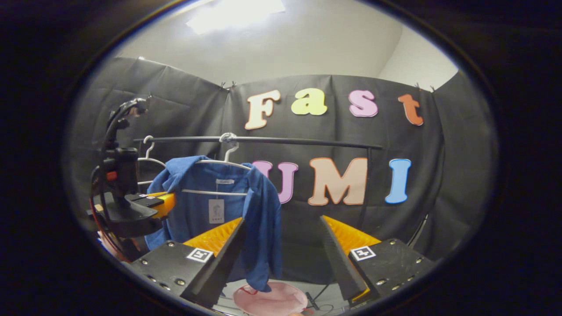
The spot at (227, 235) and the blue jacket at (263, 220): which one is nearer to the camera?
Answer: The spot at (227, 235)
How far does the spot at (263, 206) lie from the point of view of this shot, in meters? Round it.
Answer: Around 0.44 m
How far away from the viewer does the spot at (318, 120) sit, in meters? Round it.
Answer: Around 0.82 m
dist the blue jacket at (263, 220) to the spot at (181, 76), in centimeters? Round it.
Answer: Around 136 cm
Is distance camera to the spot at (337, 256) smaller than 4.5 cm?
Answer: Nope
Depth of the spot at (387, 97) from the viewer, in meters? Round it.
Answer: Around 0.66 m
